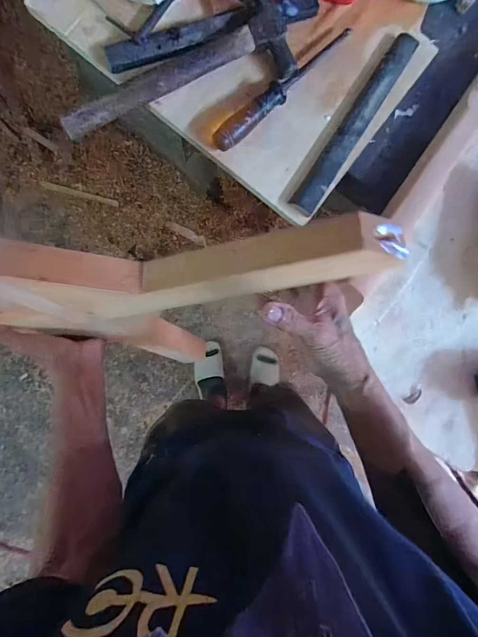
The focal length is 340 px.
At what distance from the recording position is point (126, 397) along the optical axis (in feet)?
4.162

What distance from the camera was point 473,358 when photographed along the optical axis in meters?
0.512

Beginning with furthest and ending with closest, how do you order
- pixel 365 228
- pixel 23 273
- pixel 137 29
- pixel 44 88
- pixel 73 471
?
pixel 44 88 > pixel 137 29 > pixel 73 471 > pixel 23 273 > pixel 365 228

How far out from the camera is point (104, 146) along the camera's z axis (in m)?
1.204

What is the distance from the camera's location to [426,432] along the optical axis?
509 millimetres

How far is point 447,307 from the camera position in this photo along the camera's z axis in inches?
20.37

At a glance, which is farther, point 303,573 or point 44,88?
point 44,88

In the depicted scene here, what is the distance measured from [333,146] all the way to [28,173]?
46.92 inches

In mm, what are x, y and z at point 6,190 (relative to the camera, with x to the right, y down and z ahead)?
(-841, -462, 1241)

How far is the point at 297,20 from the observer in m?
0.494

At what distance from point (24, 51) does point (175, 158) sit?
1.862 feet

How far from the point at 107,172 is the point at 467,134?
1120 millimetres

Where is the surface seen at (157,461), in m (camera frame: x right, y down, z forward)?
(-0.126, 0.221, 0.530)

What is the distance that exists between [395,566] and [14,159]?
1543 millimetres

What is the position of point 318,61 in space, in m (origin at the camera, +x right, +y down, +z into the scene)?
(0.113, -0.365, 0.487)

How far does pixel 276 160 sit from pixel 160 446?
475 millimetres

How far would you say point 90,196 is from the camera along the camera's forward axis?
1.256 m

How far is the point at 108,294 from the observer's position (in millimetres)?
378

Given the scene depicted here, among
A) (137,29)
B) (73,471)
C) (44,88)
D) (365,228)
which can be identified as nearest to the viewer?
(365,228)

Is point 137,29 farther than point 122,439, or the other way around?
point 122,439

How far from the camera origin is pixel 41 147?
1.208 metres

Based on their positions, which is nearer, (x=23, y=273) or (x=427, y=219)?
(x=23, y=273)

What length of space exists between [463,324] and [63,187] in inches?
51.79
